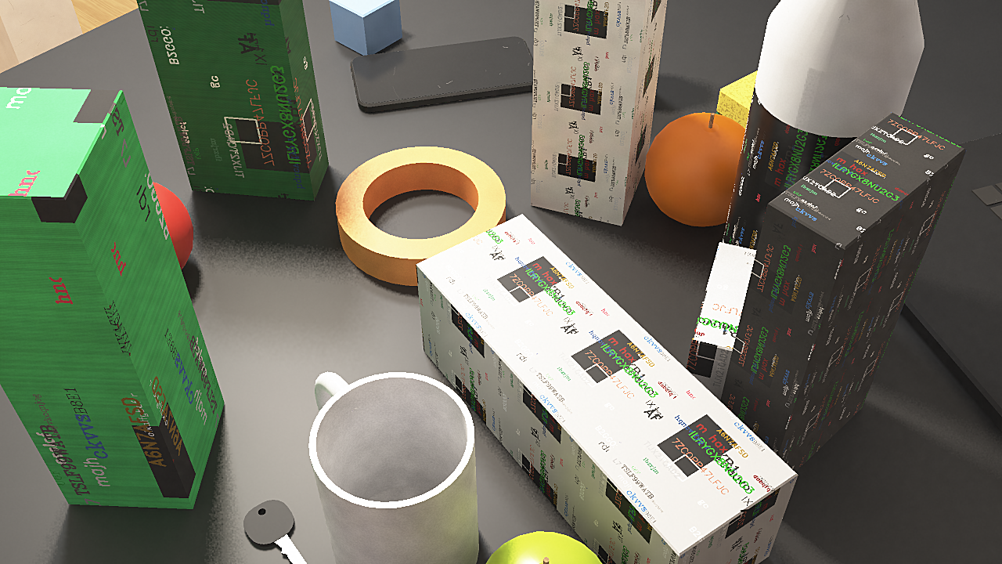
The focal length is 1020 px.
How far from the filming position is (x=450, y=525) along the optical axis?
0.455m

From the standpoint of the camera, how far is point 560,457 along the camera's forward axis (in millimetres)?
498

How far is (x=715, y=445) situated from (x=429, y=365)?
0.194m

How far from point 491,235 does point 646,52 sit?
148 mm

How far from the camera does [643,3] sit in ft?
1.852

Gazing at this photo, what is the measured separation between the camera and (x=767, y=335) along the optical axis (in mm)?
463

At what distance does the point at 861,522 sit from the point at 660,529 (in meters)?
0.146

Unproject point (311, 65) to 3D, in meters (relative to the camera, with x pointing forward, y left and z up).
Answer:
(0.669, 0.124, 0.142)

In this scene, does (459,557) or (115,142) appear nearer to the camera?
(115,142)

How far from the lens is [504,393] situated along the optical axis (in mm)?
525

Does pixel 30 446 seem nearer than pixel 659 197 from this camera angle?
Yes

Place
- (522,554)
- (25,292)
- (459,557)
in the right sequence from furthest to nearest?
(459,557) → (522,554) → (25,292)

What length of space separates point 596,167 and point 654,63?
0.247 ft

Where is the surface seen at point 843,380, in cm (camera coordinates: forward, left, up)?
(51.2, -17.2, -4.9)

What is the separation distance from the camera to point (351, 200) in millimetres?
668

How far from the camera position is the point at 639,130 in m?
0.659

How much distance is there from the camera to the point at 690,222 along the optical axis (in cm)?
66.1

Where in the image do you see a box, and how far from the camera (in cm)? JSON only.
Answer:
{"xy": [98, 307], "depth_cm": 42.3}
